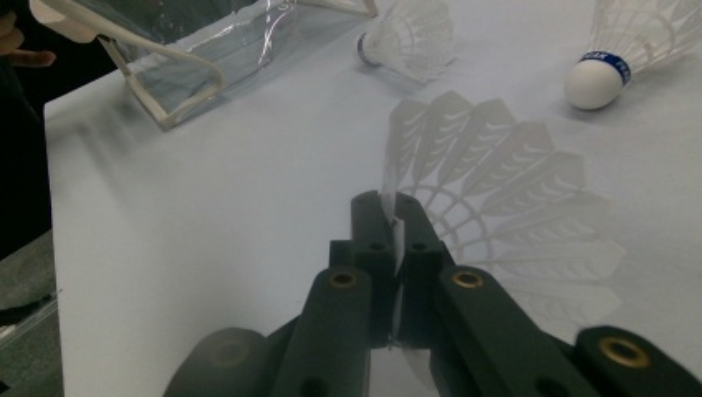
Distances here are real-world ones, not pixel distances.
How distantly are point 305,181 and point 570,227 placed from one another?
0.140 meters

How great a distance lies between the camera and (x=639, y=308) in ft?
0.395

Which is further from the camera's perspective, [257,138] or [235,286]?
[257,138]

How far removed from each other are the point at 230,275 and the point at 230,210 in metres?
0.049

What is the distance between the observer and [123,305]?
0.187 m

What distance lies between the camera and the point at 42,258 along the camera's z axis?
1.369m

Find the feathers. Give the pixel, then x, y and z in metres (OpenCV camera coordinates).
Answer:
(497,191), at (0.064, -0.003, 0.156)

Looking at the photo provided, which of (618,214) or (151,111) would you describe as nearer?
(618,214)

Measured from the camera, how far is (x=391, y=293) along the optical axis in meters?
0.080

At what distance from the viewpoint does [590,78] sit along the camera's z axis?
179 millimetres

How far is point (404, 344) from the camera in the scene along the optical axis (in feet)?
0.266

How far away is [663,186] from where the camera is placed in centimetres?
15.0

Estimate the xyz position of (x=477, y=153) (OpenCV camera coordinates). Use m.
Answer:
(0.056, -0.020, 0.157)

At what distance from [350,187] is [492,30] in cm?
18.9

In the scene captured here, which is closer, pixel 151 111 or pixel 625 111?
pixel 625 111

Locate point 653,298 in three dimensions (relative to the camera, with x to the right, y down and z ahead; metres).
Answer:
(0.103, 0.034, 0.121)

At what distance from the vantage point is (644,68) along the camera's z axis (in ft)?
0.610
